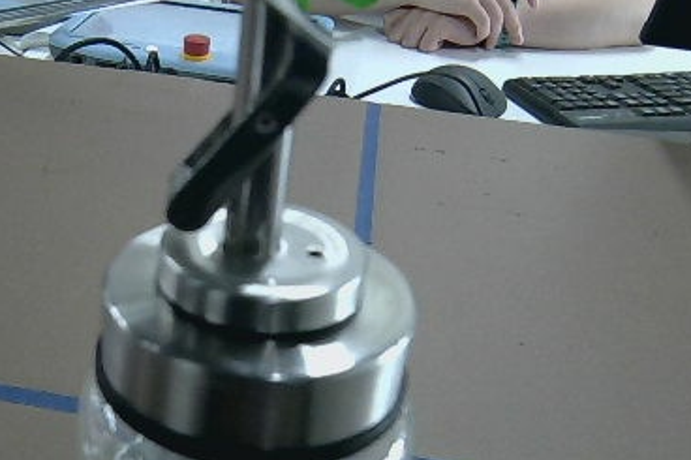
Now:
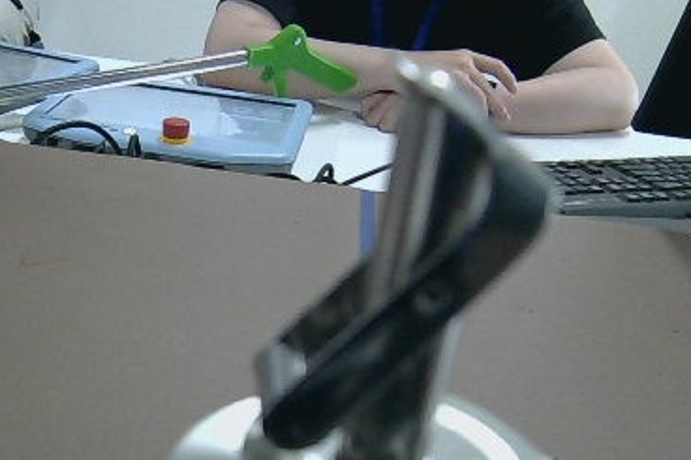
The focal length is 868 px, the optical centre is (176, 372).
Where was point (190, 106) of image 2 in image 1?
[212, 23]
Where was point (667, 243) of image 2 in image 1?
[663, 153]
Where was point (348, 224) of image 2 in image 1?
[354, 134]
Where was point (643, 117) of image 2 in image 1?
[649, 29]
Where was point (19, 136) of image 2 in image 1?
[45, 54]
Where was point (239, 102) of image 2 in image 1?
hidden
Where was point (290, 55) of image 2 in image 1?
out of view
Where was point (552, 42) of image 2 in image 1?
out of view
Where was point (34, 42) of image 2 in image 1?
out of view
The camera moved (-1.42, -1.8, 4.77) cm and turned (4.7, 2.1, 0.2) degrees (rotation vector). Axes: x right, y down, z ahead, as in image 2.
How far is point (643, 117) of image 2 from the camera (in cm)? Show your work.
In image 1: (649, 29)
Lens distortion: small
Without the rotation = (649, 29) rotated by (-4.7, -2.1, -0.2) degrees = (595, 113)
Shift in x = 595 − 643 = -48 px
Pixels from centre = 595 − 176 = 419 px
Depth = (focal length × move right − pixels from centre × move ahead) ÷ shift = (868 × (-1.42) − 419 × 4.77) ÷ (-48) = (-1232.56 − 1998.63) ÷ (-48) = -3231.19 ÷ (-48) = 67.3 cm
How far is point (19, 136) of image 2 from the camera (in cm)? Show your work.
In image 1: (45, 54)
Lens distortion: small
Without the rotation = (45, 54) rotated by (-4.7, -2.1, -0.2) degrees = (15, 131)
Shift in y = 131 − 136 = -5 px, too small to triangulate
Estimated depth ≈ 96.6 cm
